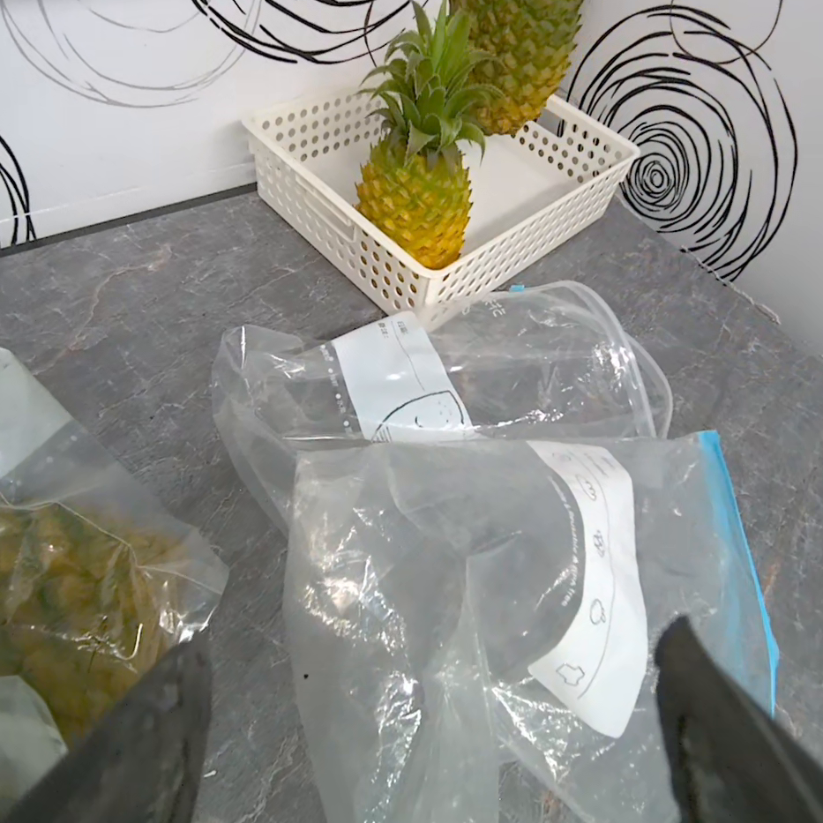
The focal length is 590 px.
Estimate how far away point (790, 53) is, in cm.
58.4
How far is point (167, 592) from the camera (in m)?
0.265
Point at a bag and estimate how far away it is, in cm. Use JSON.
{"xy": [430, 665], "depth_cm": 24.3}
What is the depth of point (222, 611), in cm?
34.9
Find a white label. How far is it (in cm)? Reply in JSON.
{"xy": [407, 404], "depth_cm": 40.8}
